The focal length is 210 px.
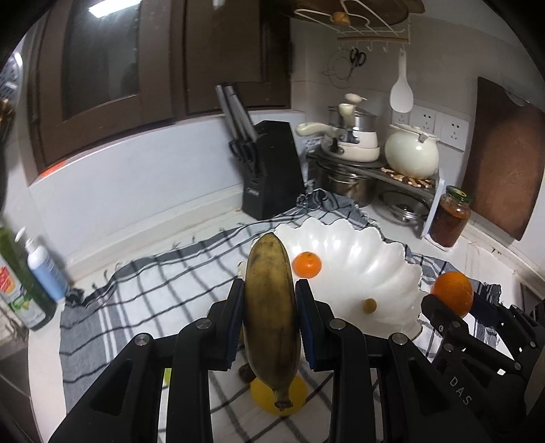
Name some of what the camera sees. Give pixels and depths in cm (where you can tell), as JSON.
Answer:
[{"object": "dark glass cabinet door", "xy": [99, 51]}, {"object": "green soap bottle", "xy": [17, 290]}, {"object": "brown-yellow banana", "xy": [271, 307], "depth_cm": 9.8}]

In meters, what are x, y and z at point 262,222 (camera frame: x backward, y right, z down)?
(-0.473, -0.018, -0.022)

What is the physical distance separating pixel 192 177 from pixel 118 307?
1.093ft

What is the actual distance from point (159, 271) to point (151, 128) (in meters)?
0.307

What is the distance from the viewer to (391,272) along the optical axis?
0.321 meters

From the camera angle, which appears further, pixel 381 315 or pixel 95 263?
pixel 95 263

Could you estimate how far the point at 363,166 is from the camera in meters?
0.491

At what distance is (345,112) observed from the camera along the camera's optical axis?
344 mm

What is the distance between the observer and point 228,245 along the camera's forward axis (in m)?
0.433

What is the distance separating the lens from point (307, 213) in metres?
0.534

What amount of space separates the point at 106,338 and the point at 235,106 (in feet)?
1.545

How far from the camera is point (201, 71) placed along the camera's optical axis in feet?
1.294

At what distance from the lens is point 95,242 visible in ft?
1.165

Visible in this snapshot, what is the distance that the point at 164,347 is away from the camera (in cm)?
6.5

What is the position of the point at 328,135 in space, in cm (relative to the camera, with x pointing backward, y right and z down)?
(-46.9, 14.5, -23.8)

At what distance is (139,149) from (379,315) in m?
0.538

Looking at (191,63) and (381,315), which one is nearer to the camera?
(381,315)

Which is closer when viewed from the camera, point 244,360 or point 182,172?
point 244,360
